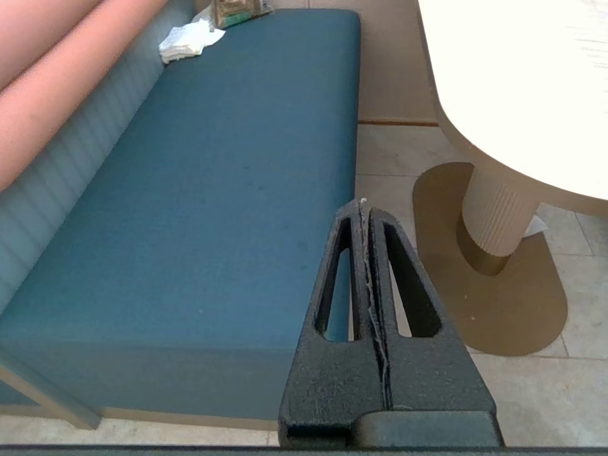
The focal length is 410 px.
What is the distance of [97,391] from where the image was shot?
2.531 feet

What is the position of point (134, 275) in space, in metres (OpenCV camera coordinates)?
(-0.267, 0.076, 0.666)

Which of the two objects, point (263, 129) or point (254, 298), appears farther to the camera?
point (263, 129)

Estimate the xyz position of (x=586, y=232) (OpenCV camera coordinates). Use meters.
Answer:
(0.936, 0.013, 1.307)

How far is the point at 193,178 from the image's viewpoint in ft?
2.667

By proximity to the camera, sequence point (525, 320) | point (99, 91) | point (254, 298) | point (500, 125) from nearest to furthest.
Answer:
point (500, 125), point (254, 298), point (99, 91), point (525, 320)

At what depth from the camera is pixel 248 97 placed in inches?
39.24

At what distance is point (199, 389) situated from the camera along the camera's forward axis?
714 millimetres

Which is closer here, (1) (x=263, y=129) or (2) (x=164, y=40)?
(1) (x=263, y=129)

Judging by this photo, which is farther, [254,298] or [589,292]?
[589,292]

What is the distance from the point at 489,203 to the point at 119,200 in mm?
845

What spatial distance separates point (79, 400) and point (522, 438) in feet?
3.197

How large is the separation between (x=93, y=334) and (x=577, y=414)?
3.526 ft

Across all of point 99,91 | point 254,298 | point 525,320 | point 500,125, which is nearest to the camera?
point 500,125

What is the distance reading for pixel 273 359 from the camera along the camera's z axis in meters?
0.588

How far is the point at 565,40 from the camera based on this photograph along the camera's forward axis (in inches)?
20.03

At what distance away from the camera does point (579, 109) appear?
0.404m

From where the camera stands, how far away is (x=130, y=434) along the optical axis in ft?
2.968

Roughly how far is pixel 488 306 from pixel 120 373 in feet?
3.085

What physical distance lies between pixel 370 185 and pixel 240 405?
0.949 m

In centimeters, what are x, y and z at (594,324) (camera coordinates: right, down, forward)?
(81.3, 27.0, 110.0)

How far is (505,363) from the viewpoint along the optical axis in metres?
1.055

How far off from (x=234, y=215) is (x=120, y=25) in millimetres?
423
